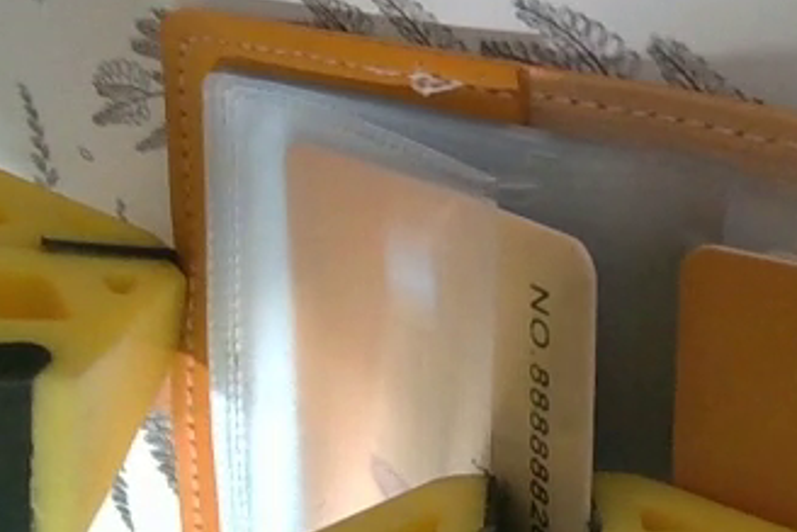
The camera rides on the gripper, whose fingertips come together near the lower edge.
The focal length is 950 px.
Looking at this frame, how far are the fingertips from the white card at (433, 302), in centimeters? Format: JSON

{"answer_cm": 2.4}

